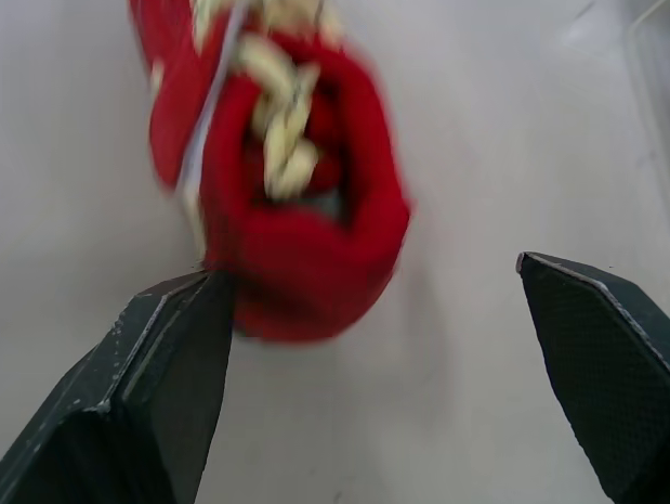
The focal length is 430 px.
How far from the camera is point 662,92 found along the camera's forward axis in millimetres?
228

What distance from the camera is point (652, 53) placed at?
0.24m

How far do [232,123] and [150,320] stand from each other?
0.05 m

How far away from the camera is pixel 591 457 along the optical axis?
0.07 m

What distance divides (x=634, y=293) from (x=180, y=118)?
0.10 meters

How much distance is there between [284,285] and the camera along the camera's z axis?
96 millimetres

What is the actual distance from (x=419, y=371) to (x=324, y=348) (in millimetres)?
31

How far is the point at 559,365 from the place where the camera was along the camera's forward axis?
84 millimetres

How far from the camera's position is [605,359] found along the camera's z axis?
0.07 m

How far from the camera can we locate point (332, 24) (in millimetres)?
112

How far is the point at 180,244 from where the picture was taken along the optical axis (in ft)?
0.37

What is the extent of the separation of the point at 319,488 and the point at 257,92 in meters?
0.10

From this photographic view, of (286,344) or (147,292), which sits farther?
(286,344)

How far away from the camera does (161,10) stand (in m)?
0.11

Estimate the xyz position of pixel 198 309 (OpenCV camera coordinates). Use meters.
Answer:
(-0.023, 0.010, 0.074)

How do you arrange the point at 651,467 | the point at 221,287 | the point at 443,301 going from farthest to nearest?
the point at 443,301
the point at 221,287
the point at 651,467

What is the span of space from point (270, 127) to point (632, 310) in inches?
3.23

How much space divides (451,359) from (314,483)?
0.179 ft

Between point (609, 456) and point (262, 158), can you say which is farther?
point (262, 158)

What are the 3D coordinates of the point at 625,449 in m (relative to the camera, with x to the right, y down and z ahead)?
(0.044, 0.030, 0.065)

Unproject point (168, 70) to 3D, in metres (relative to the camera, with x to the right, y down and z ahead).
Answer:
(-0.041, -0.044, 0.104)

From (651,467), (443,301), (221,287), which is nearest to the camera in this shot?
(651,467)
